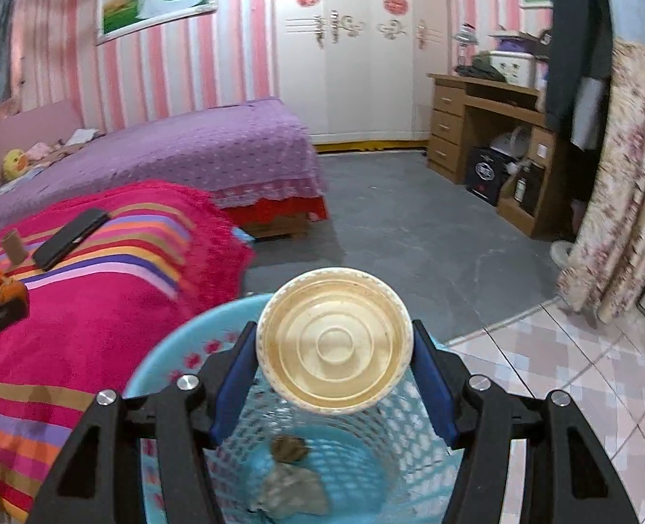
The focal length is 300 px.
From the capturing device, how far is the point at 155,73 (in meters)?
2.113

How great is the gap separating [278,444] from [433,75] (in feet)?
7.100

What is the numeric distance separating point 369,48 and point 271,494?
2660mm

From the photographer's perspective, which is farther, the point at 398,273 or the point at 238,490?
the point at 398,273

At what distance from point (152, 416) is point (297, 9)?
8.347ft

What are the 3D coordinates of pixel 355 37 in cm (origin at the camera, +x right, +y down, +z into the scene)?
(25.2, -180.0, 186.9)

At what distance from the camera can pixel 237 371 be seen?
0.287ft

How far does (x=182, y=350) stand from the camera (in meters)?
0.217

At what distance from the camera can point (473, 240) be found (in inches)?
48.39

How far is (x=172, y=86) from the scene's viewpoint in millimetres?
2247

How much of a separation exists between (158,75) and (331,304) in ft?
10.393

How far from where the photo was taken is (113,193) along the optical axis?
466 mm

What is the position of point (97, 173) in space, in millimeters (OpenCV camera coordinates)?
(-907, -337, 890)

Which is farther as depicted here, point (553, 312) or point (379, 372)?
point (553, 312)

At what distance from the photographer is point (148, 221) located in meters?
0.382

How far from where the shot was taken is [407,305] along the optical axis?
0.938 metres

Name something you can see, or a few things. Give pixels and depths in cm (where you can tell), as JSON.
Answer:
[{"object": "floral curtain", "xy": [629, 182]}, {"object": "round cream paper bowl", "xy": [334, 341], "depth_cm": 11.8}, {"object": "wooden desk", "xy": [490, 125], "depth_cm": 154.1}, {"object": "purple bed", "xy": [178, 149], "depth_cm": 94.1}]

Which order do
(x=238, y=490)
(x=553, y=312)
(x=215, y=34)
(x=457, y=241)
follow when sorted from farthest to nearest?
(x=215, y=34) > (x=457, y=241) > (x=553, y=312) > (x=238, y=490)
